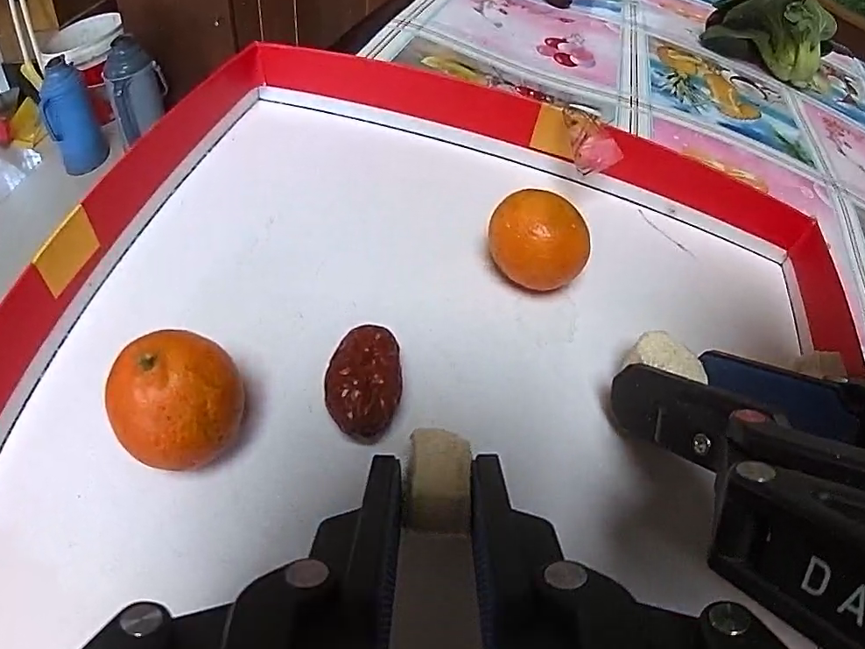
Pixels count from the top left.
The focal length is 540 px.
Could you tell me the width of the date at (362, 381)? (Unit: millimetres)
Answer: Around 20 mm, I'd say.
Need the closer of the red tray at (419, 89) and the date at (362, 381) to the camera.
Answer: That would be the date.
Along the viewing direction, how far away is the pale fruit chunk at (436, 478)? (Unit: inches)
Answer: It's 4.3 in away.
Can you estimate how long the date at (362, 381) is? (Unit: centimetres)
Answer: Approximately 3.0 cm.
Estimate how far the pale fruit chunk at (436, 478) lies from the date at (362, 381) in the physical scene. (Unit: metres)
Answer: It comes to 0.032 m.
